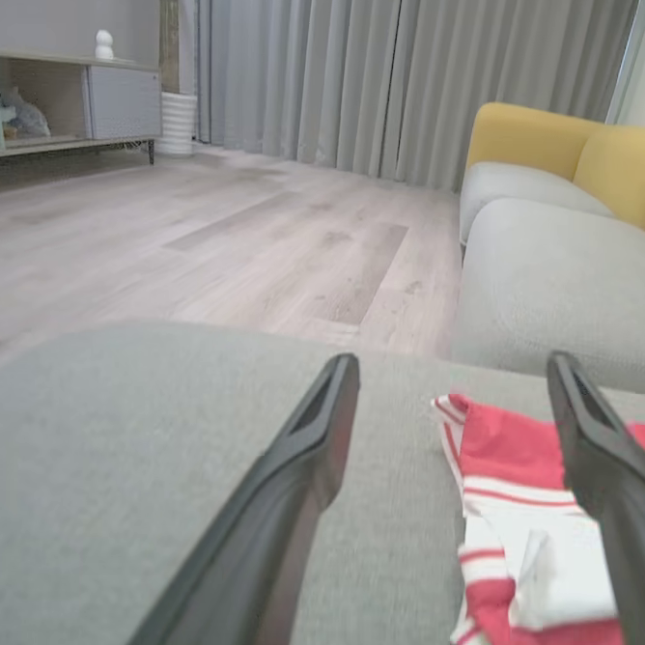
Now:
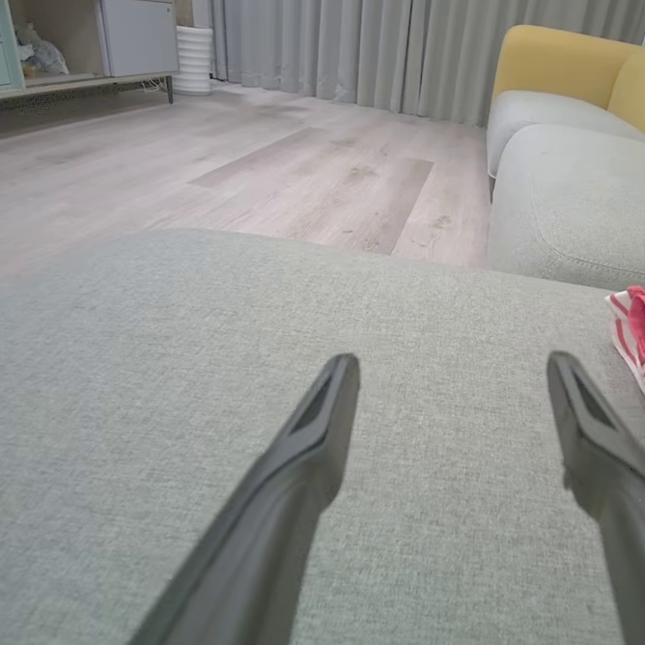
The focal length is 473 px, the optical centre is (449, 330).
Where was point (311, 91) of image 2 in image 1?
[292, 155]
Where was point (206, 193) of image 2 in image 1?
[180, 257]
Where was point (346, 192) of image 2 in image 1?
[320, 257]
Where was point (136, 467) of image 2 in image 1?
[70, 605]
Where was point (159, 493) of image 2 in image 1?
[90, 635]
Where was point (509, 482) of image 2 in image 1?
[436, 613]
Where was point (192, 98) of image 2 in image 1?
[173, 159]
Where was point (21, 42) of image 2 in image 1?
[4, 105]
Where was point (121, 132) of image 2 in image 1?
[99, 193]
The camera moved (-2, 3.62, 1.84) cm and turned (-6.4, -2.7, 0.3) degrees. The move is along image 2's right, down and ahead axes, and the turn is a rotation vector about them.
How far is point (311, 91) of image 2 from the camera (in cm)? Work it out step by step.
Match in image 1: (292, 155)
Lens distortion: small
Without the rotation = (292, 155) rotated by (6.4, 2.7, -0.3) degrees = (308, 96)
Parallax in y = 96 - 91 = 5 px, too small to triangulate
Depth by eye ≈ 332.8 cm
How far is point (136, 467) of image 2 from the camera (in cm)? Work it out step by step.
Match in image 1: (70, 605)
Lens distortion: too large to triangulate
Depth by eye ≈ 18.0 cm
